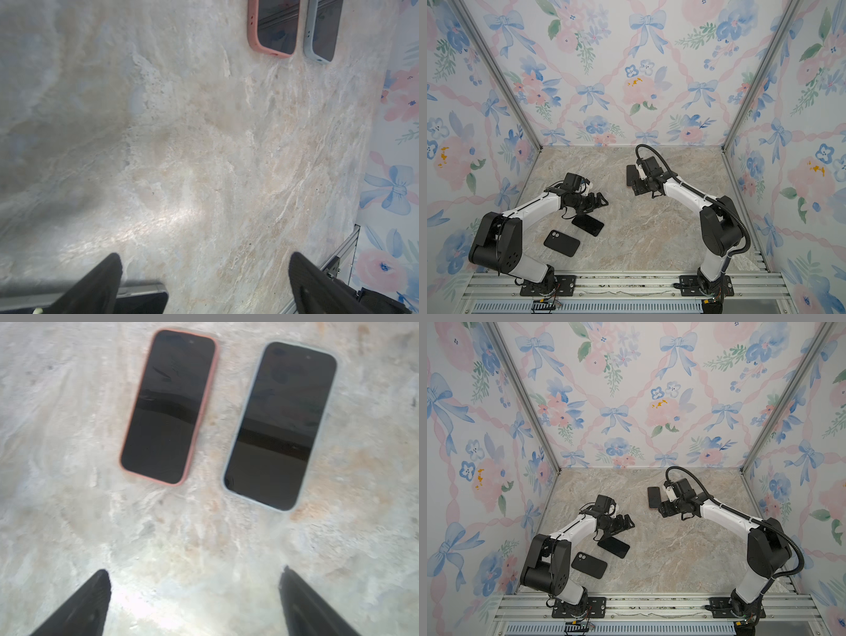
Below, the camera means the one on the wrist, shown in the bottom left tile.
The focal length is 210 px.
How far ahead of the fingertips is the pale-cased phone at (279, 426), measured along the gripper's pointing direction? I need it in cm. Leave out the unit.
12.9
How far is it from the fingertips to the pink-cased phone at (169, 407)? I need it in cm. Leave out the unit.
16.1
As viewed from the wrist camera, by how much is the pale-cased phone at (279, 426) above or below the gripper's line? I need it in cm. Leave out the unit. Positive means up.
+2.8
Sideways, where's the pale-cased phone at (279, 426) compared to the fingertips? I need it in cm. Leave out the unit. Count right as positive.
+8.3
